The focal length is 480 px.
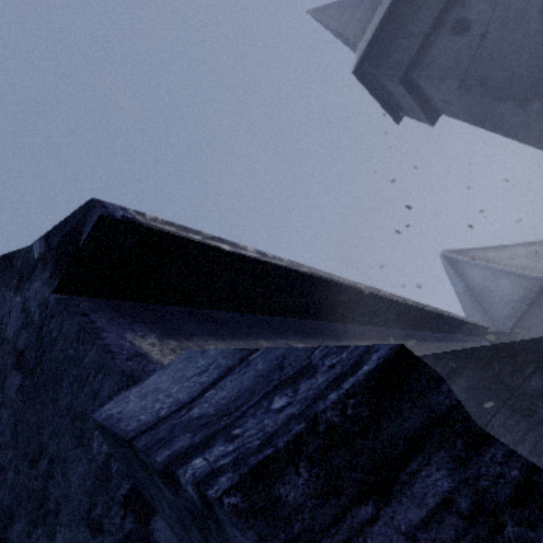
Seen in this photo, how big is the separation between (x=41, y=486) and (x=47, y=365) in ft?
2.82

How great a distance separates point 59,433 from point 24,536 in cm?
94

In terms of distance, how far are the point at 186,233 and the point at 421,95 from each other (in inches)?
673

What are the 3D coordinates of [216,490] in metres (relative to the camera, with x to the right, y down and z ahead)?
(-0.13, 0.52, 1.07)

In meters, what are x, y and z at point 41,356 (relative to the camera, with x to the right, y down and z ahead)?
(-1.61, 0.60, 3.13)

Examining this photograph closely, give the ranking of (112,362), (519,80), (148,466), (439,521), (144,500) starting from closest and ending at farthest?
(439,521), (148,466), (144,500), (112,362), (519,80)

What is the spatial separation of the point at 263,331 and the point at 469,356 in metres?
2.43

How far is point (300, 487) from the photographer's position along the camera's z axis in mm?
1090

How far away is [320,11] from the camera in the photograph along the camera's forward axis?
852 inches

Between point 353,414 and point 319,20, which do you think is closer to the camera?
point 353,414

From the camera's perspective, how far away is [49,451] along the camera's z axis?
2.99 metres

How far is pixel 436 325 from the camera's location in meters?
10.3

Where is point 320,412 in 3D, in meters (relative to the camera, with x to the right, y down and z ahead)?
(0.12, 0.37, 1.23)

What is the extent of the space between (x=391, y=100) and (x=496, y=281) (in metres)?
8.36

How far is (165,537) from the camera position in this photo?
92.2 inches

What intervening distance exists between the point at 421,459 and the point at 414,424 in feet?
0.28

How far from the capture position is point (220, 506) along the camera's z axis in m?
1.04

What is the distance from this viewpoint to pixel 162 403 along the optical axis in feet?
6.54

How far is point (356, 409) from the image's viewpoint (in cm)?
125

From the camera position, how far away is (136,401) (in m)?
2.24

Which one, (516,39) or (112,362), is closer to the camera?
(112,362)

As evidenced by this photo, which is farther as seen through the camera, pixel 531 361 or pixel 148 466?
pixel 531 361

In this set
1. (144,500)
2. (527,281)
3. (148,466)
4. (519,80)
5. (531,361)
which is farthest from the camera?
(527,281)
